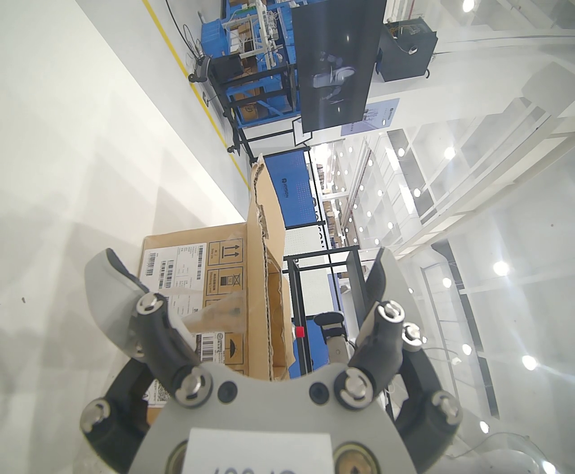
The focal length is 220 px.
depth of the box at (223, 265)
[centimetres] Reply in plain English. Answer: 27 cm or so.
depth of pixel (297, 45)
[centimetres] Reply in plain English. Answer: 195 cm or so.
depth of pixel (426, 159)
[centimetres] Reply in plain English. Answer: 445 cm or so.
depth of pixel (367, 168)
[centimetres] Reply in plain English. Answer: 528 cm or so.
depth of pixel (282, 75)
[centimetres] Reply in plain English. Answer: 238 cm or so.
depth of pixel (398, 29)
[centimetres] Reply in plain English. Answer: 248 cm or so.
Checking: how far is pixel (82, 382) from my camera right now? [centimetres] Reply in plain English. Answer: Around 19 cm.
